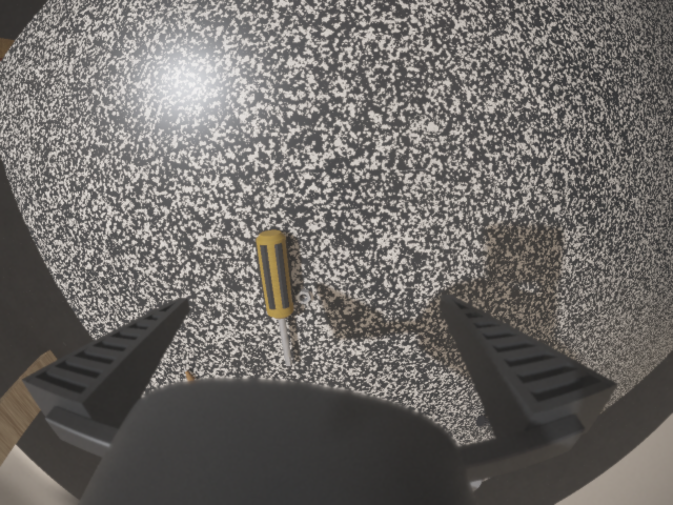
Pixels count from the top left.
wrist-cam TCP alignment to the bolt @ [482, 421] = right 176 mm, then down 218 mm
TCP centering move for the spot at [373, 229] = right 37 mm, then up 1 mm
the nut @ [305, 293] left/right of gripper = left
forward reach from fingertips to the bolt @ [482, 421] = 93 mm
the screwdriver @ [276, 281] lateral side vs the fingertips = left
gripper nearer the spot at [203, 14] vs the spot at [376, 190] = the spot at [376, 190]
